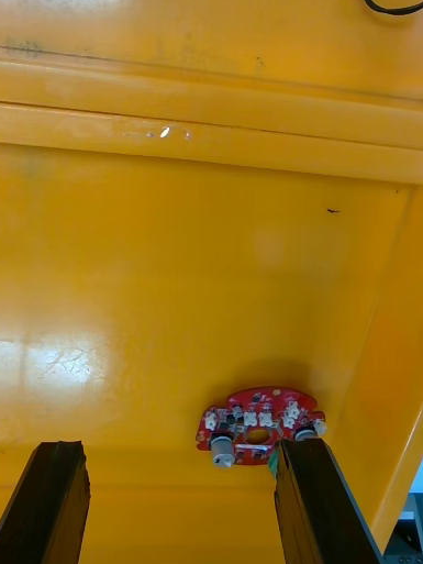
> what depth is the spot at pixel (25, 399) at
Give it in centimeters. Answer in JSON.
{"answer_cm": 30}
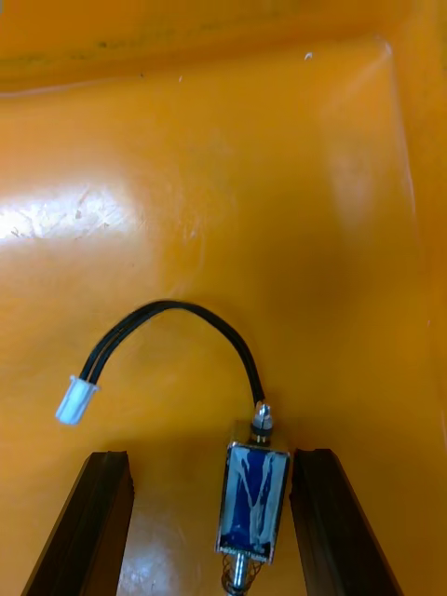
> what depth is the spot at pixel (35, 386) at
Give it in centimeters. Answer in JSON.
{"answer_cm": 10}
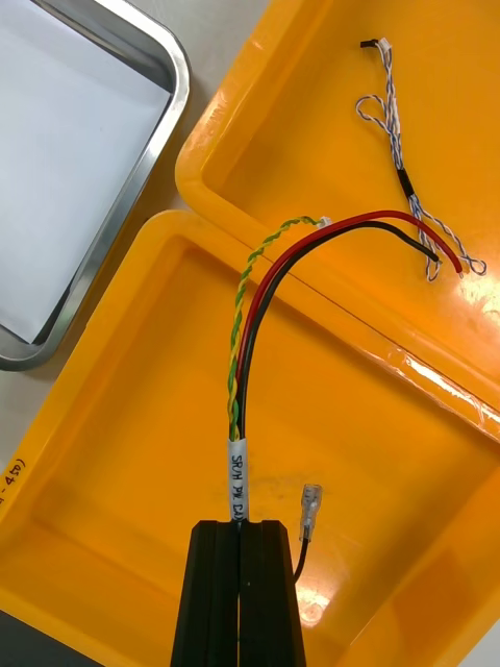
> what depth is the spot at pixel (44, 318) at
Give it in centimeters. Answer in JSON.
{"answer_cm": 31}
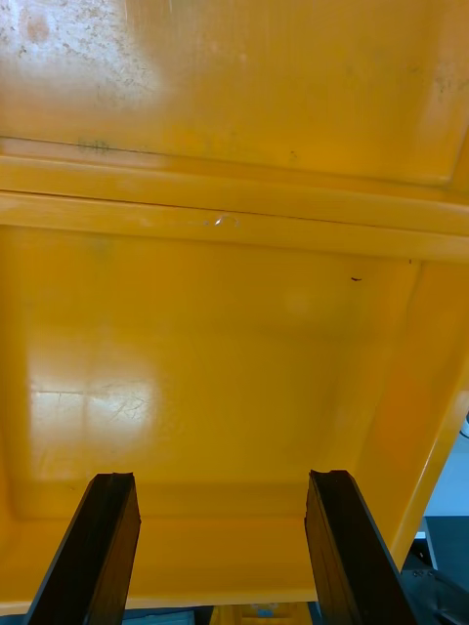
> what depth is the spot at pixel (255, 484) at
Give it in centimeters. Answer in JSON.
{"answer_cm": 34}
